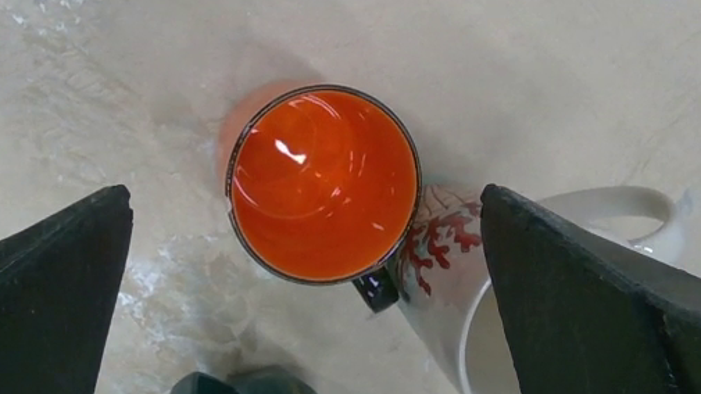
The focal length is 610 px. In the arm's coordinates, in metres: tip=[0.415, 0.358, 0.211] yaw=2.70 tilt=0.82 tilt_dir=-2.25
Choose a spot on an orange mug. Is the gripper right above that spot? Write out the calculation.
Orange mug: pixel (317, 151)
Going straight down, the gripper lands at: (239, 182)
Gap right in the image ~ 0.055 m
Gap up in the image ~ 0.006 m
Image right, in the arm's axes = (cos(yaw), sin(yaw)) = (cos(2.70), sin(2.70)) = (-0.904, 0.427)
Image up, in the arm's axes = (-sin(yaw), cos(yaw)) = (-0.427, -0.904)
Move = gap right * image right + gap up * image up = 0.055 * (-0.904, 0.427) + 0.006 * (-0.427, -0.904) = (-0.052, 0.018) m
Target = tip + move = (0.415, 0.358) + (-0.052, 0.018) = (0.363, 0.376) m
Distance to move = sqrt((-0.052)**2 + 0.018**2) = 0.055 m
Lined up (within 0.02 m)? 0.055 >= 0.02, so no
